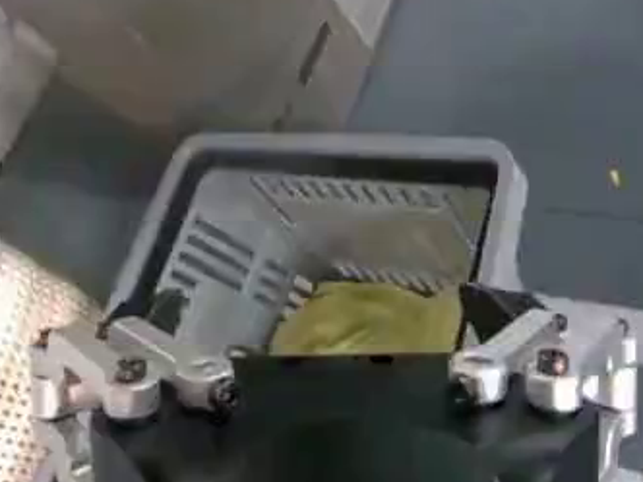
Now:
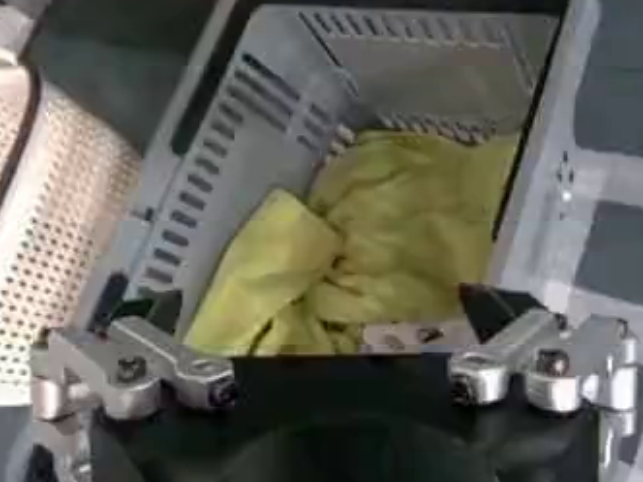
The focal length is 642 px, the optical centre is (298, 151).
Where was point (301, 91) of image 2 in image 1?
[255, 248]
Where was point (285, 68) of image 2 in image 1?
[238, 227]
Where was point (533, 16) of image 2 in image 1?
[466, 188]
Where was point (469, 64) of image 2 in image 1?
[414, 225]
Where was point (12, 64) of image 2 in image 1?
out of view
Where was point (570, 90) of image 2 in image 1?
[506, 265]
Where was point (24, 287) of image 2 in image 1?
out of view
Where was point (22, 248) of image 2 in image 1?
out of view
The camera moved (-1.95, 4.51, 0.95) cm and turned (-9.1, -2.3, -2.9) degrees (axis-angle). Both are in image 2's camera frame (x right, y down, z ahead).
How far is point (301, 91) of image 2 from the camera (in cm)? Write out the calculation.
Match in image 1: (255, 248)
Lens distortion: small
With the camera's turn undone = (255, 248) rotated by (9.1, 2.3, 2.9) degrees = (279, 144)
Shift in y = 144 − 91 = 53 px
Pixels from centre = 144 − 151 = -7 px
Depth = (focal length × move down − pixels from centre × move ahead) / shift = (642 × 4.51 − (-7) × 0.95) / 53 = (2895.42 − (-6.65)) / 53 = 2902.07 / 53 = 54.8 cm
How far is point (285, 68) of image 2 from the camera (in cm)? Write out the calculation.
Match in image 1: (238, 227)
Lens distortion: small
With the camera's turn undone = (238, 227) rotated by (9.1, 2.3, 2.9) degrees = (263, 122)
Shift in y = 122 − 68 = 54 px
Pixels from centre = 122 − 151 = -29 px
Depth = (focal length × move down − pixels from centre × move ahead) / shift = (642 × 4.51 − (-29) × 0.95) / 54 = (2895.42 − (-27.55)) / 54 = 2922.97 / 54 = 54.1 cm
